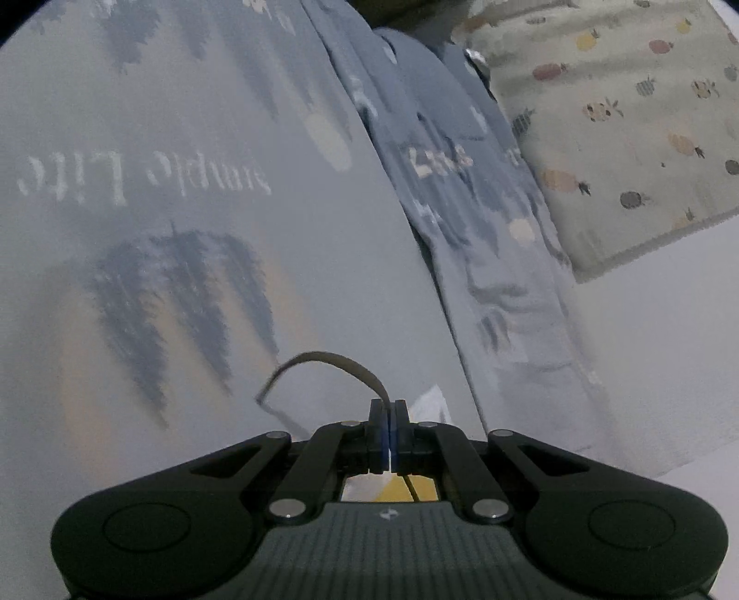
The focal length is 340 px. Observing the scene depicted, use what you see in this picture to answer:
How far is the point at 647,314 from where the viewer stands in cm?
104.7

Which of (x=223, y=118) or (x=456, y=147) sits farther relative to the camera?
(x=456, y=147)

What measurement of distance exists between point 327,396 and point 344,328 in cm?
6.3

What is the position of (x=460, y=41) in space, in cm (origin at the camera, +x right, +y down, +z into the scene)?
(27.4, -107.7, 96.8)

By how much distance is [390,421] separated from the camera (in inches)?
4.47

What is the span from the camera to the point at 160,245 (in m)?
0.139

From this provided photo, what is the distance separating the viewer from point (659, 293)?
1010 mm

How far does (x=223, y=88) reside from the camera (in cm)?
20.3

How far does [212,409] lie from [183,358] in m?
0.027

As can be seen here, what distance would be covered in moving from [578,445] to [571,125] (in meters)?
1.059

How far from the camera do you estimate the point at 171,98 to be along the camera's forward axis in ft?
0.502

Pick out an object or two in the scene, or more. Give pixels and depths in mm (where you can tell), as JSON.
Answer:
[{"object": "sheet", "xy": [184, 230], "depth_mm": 154}, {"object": "lace", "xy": [342, 364]}]

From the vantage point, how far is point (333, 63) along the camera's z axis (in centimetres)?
44.3

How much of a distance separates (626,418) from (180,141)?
1.571m

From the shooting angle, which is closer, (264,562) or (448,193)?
(264,562)

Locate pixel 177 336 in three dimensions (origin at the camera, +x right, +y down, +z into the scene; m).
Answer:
(-0.097, 0.006, 0.138)

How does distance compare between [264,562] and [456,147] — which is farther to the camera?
[456,147]

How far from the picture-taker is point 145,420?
0.112m
